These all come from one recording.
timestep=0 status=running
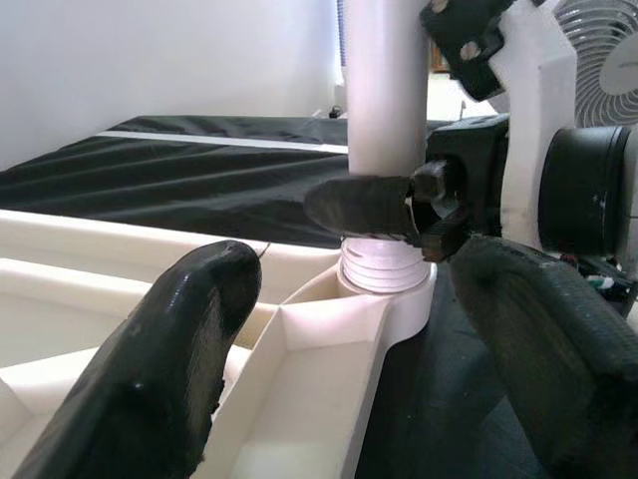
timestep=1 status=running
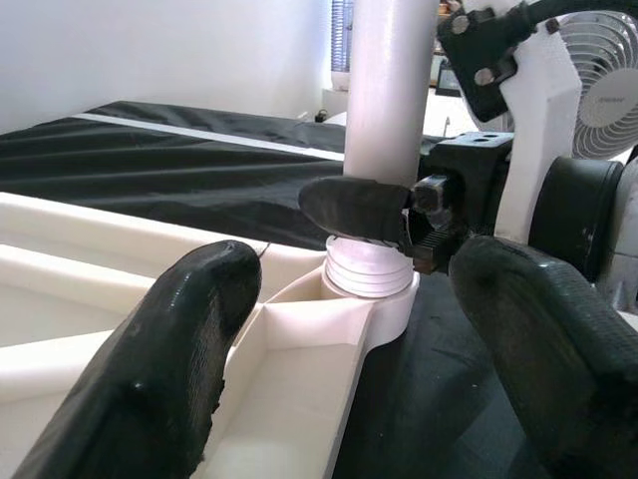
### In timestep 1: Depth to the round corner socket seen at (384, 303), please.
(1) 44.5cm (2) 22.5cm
(2)

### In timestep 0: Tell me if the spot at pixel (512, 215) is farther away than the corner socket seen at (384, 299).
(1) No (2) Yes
(1)

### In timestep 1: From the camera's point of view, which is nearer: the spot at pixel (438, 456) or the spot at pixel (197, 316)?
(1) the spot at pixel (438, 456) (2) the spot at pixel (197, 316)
(2)

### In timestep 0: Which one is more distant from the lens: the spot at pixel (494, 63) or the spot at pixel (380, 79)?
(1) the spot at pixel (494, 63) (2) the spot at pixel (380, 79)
(2)

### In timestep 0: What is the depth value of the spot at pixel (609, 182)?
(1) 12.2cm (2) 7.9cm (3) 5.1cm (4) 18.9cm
(1)

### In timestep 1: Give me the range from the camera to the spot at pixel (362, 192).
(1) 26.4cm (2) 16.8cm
(2)

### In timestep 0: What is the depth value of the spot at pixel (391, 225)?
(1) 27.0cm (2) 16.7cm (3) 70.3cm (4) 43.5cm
(2)

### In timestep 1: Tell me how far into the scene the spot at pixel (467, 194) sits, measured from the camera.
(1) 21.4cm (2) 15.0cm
(2)

